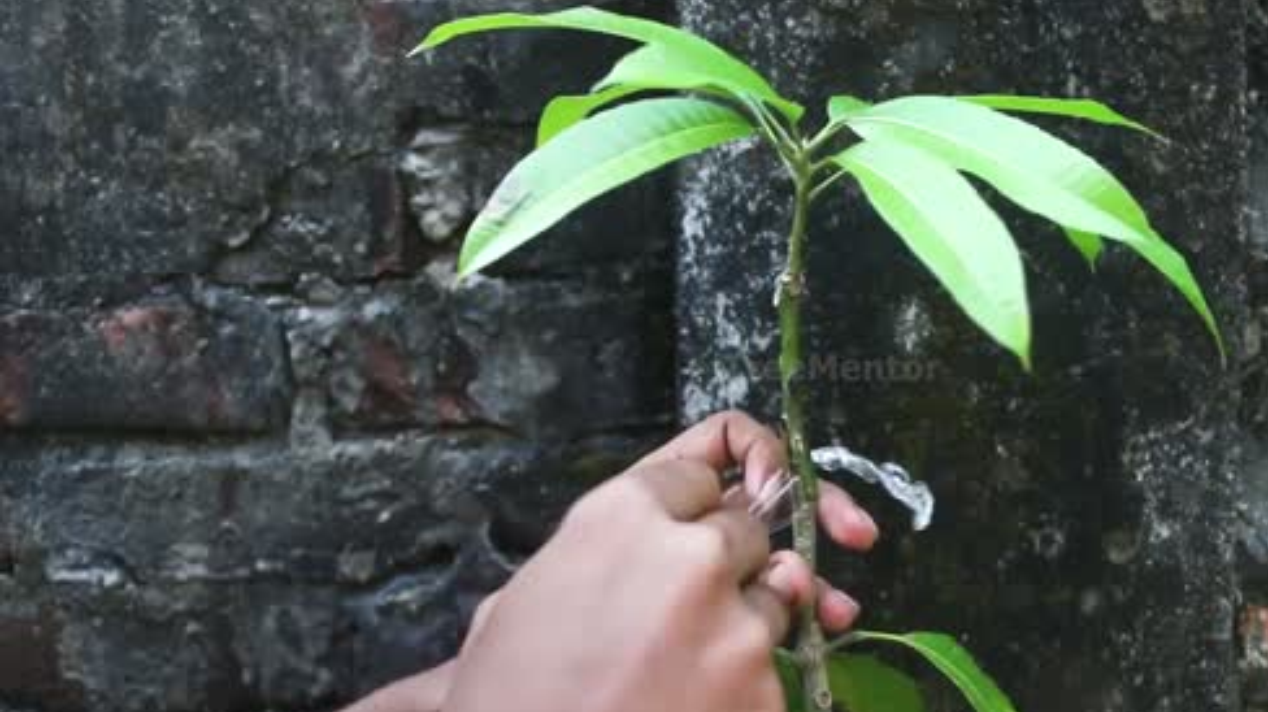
Prompt: Which one is more distant from the lens: the green leaf at (645, 32) or point (333, 585)?
Response: point (333, 585)

Prompt: depth from camera for the weathered brick at (492, 354)
Response: about 4.8 feet

Prompt: Checking: how far is point (443, 84) from my camera right now?
Response: about 4.8 feet

Prompt: Tell me the distance from the viewpoint to point (484, 666).
Response: about 3.7 feet

Prompt: distance from camera to point (876, 396)?
Response: about 4.5 feet

Prompt: If you stretched a string from point (484, 666) straight to the weathered brick at (492, 354), how long would it be?
Response: about 1.2 feet

Prompt: What is the distance between the green leaf at (645, 32) and point (333, 585), measured point to point?
Response: about 1.6 feet

